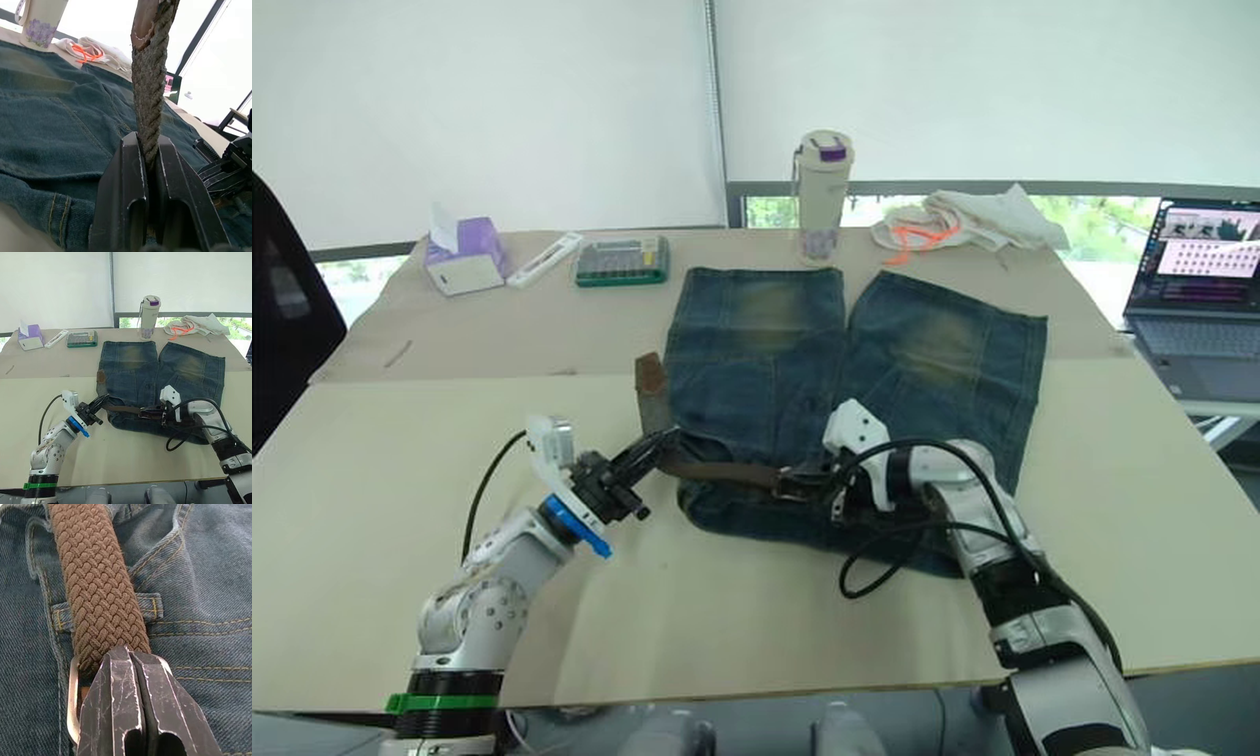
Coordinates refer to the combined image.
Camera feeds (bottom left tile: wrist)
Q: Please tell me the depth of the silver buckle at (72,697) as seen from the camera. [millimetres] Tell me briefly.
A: The depth is 94 millimeters.
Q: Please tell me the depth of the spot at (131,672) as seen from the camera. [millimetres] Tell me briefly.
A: The depth is 72 millimeters.
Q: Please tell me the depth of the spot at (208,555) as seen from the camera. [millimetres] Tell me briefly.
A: The depth is 168 millimeters.
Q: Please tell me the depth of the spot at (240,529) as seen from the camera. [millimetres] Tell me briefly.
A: The depth is 187 millimeters.
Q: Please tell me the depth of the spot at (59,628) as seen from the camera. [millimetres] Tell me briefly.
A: The depth is 120 millimeters.
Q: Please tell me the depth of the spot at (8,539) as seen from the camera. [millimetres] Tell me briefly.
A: The depth is 152 millimeters.
